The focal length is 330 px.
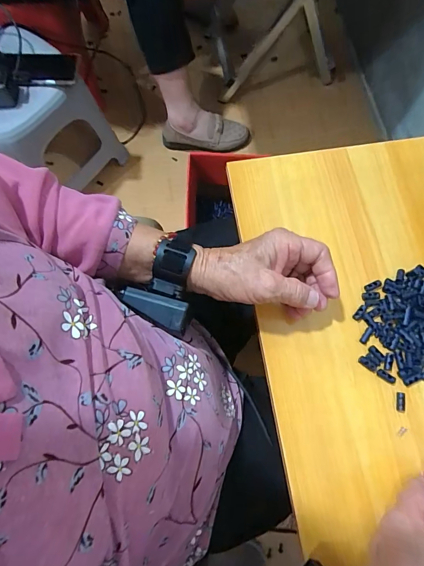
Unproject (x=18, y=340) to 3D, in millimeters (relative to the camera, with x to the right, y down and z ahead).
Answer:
(-127, 38, 212)

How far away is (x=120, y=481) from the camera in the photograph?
228 mm

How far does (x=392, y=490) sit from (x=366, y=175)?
34.2 cm

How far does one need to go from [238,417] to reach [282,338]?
11.6 centimetres

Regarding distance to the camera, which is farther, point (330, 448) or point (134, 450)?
point (330, 448)

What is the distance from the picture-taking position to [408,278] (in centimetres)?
37.8

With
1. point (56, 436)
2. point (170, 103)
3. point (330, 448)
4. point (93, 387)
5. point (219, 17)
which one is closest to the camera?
point (56, 436)

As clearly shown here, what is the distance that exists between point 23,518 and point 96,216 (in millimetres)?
239

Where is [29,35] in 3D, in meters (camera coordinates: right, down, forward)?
(-0.401, -0.541, 0.715)

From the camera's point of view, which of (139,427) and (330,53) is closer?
(139,427)

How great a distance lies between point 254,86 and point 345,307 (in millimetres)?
1003

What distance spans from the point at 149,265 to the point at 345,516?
306 millimetres

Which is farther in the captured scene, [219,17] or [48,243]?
[219,17]

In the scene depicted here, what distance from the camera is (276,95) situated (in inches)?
42.91

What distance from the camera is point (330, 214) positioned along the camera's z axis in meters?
0.394

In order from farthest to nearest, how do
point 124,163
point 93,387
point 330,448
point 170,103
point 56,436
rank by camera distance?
1. point 124,163
2. point 170,103
3. point 330,448
4. point 93,387
5. point 56,436

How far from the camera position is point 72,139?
1008 mm

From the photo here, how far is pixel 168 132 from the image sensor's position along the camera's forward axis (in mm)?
967

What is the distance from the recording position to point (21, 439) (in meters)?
0.194

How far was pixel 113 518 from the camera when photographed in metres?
0.221

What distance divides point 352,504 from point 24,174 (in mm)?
445

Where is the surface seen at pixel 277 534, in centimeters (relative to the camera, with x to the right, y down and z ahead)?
(14.8, 57.4, 75.1)

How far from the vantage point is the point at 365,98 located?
1.027 metres
